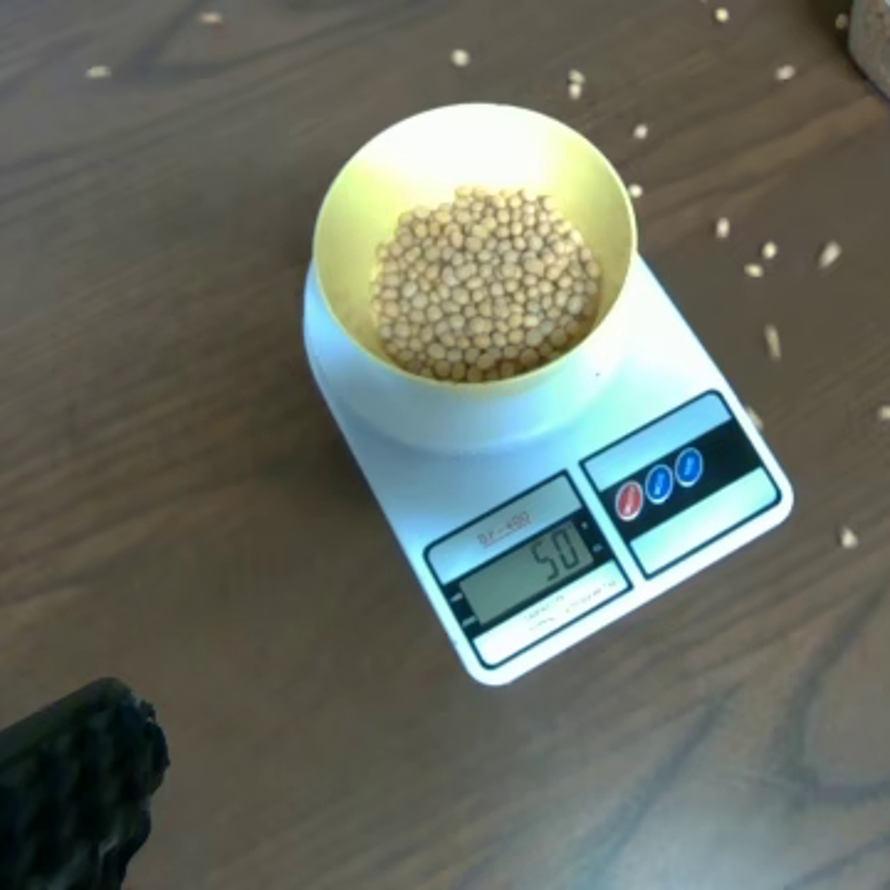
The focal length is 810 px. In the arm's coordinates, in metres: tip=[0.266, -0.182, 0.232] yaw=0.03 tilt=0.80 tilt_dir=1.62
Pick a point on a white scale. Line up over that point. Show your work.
White scale: pixel (557, 527)
Spot straight below the gripper: (540, 735)
Error right in the image ≈ 0.006 m
Error up in the image ≈ 0.080 m
Image right, in the arm's axes = (cos(yaw), sin(yaw)) = (cos(0.03), sin(0.03)) = (1.000, 0.030)
Image up, in the arm's axes = (-sin(yaw), cos(yaw)) = (-0.030, 1.000)
Move = error right × image right + error up × image up = 0.006 × (1.000, 0.030) + 0.080 × (-0.030, 1.000) = (0.004, 0.080) m
Goal = tip + move = (0.266, -0.182) + (0.004, 0.080) = (0.270, -0.102) m
Length of the move = √(0.004² + 0.080²) = 0.080 m
Lined up before the move (within 0.02 m)? 0.080 ≥ 0.02, so no
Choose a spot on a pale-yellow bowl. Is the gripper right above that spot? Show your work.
Pale-yellow bowl: pixel (495, 147)
Spot straight below the gripper: (540, 735)
Error right in the image ≈ -0.018 m
Error up in the image ≈ 0.226 m
Image right, in the arm's axes = (cos(yaw), sin(yaw)) = (cos(0.03), sin(0.03)) = (1.000, 0.030)
Image up, in the arm's axes = (-sin(yaw), cos(yaw)) = (-0.030, 1.000)
Move = error right × image right + error up × image up = -0.018 × (1.000, 0.030) + 0.226 × (-0.030, 1.000) = (-0.025, 0.225) m
Goal = tip + move = (0.266, -0.182) + (-0.025, 0.225) = (0.241, 0.043) m
Length of the move = √((-0.025)² + 0.225²) = 0.226 m
Lined up (within 0.02 m)? 0.226 ≥ 0.02, so no
